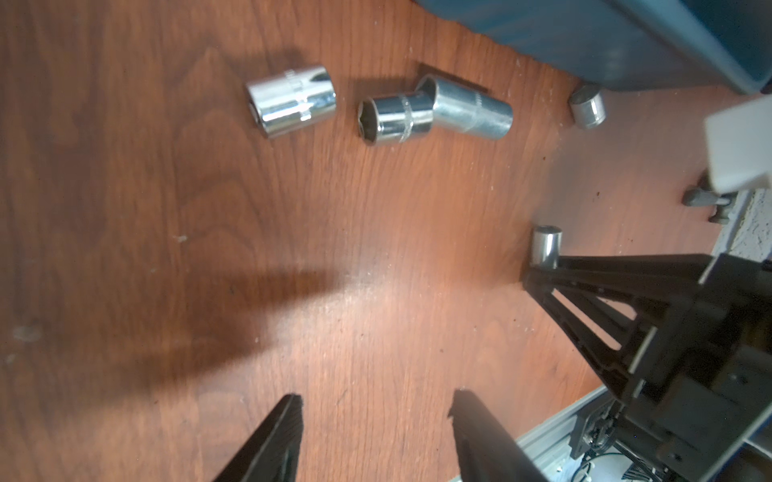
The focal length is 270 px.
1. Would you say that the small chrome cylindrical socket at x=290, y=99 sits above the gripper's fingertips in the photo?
yes
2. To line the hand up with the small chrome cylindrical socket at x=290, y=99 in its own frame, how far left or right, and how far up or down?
28 mm to the left, 88 mm up
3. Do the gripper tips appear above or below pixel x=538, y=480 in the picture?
above
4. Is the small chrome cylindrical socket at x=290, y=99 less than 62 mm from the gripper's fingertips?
no
